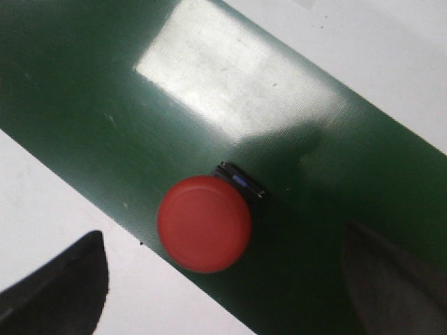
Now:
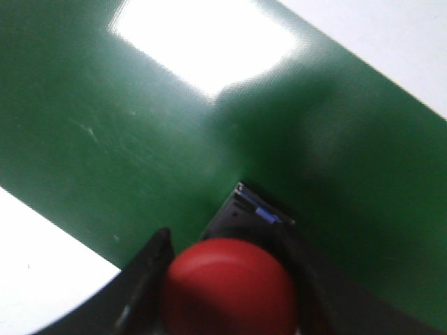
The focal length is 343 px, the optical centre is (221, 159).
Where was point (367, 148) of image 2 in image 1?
[376, 170]
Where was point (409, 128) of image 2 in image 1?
[411, 155]
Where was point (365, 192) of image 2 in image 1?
[374, 208]
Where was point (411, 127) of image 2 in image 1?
[412, 155]
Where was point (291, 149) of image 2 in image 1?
[313, 169]
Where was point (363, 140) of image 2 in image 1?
[373, 164]
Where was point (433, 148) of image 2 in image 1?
[431, 172]
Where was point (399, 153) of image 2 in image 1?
[402, 175]
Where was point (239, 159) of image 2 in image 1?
[270, 176]
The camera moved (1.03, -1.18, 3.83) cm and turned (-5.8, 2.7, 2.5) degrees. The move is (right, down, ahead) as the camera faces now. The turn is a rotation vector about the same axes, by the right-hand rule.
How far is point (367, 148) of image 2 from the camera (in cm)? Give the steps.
Same point in image 1: (376, 170)
Lens distortion: small
Without the rotation = (376, 170) rotated by (5.8, -2.7, -2.5) degrees = (357, 129)
Shift in y = 129 − 148 = -19 px
Pixels from centre = 129 − 159 = -30 px
Depth = (focal length × move down − pixels from centre × move ahead) / shift = (343 × (-1.18) − (-30) × 3.83) / (-19) = (-404.74 − (-114.9)) / (-19) = -289.84 / (-19) = 15.3 cm
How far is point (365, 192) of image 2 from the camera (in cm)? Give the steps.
Same point in image 1: (374, 208)
Lens distortion: small
Without the rotation = (374, 208) rotated by (5.8, -2.7, -2.5) degrees = (355, 166)
Shift in y = 166 − 192 = -26 px
Pixels from centre = 166 − 159 = 7 px
Depth = (focal length × move down − pixels from centre × move ahead) / shift = (343 × (-1.18) − 7 × 3.83) / (-26) = (-404.74 − 26.81) / (-26) = -431.55 / (-26) = 16.6 cm
